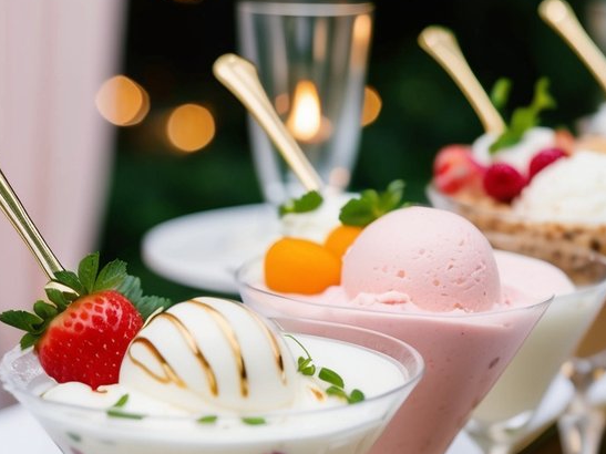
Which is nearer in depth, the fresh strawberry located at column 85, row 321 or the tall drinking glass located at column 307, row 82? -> the fresh strawberry
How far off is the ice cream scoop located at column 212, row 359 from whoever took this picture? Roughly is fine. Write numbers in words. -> sixty-five centimetres
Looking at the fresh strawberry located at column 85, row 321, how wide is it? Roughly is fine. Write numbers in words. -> three centimetres
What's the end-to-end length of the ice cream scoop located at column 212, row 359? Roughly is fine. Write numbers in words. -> four centimetres
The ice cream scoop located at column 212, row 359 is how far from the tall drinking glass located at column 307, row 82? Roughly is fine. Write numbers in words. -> forty-eight centimetres
